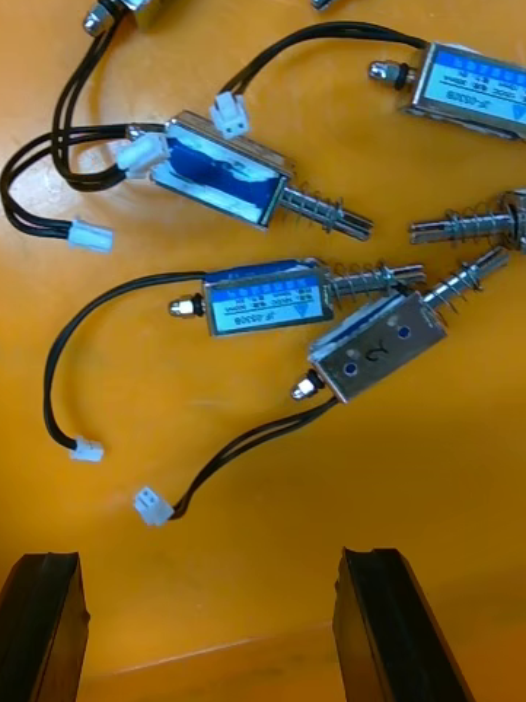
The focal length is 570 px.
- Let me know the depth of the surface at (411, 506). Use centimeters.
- 16.5 cm from the camera.
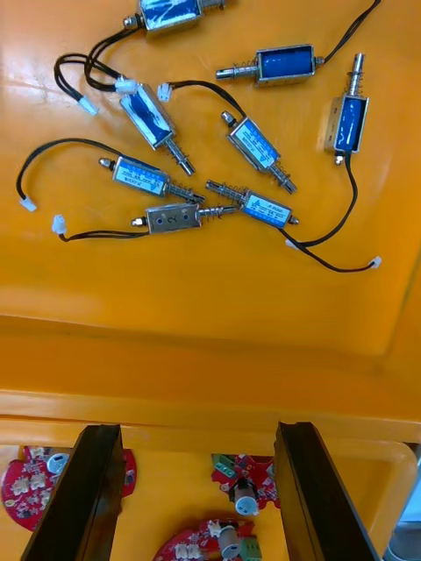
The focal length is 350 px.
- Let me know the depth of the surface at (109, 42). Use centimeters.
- 17.2 cm from the camera.
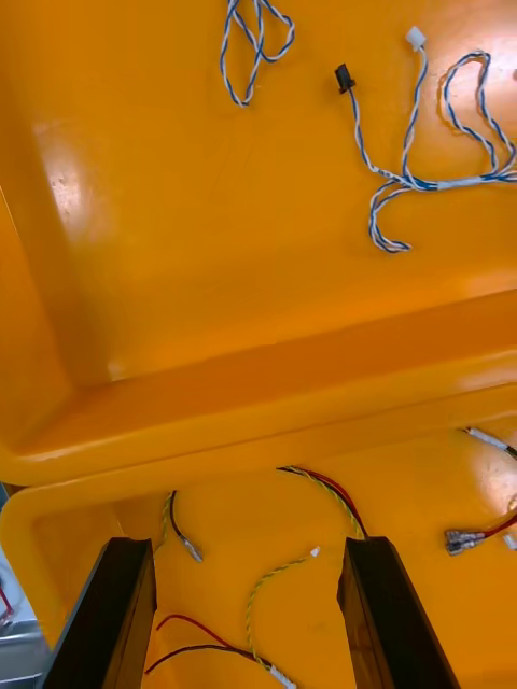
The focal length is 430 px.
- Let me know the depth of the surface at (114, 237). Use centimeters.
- 21.7 cm from the camera.
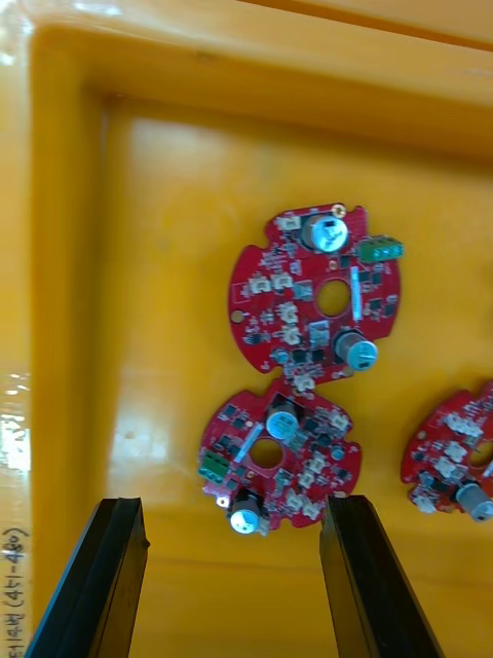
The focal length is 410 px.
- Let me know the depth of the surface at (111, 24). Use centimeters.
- 11.7 cm from the camera.
